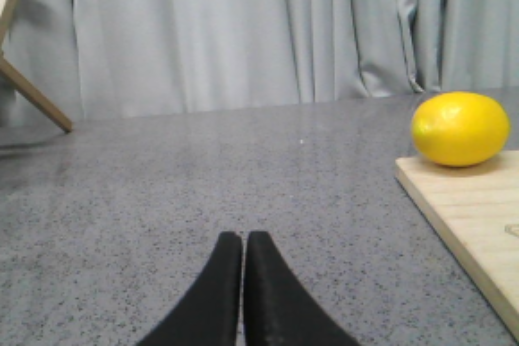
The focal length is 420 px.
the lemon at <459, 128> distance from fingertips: 11.1 in
